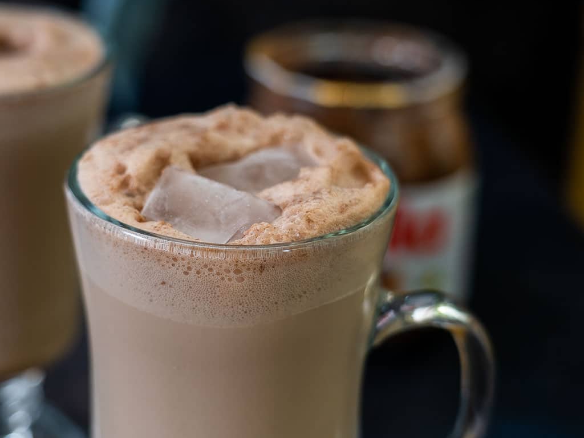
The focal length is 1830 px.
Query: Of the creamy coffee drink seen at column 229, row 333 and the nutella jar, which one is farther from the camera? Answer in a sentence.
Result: The nutella jar is deeper.
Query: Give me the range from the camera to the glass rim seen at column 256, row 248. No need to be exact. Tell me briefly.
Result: Around 401 mm.
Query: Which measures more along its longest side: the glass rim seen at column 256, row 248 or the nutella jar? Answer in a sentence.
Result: It's the nutella jar.
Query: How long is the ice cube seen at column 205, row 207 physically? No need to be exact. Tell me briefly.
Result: Estimated 29 mm.
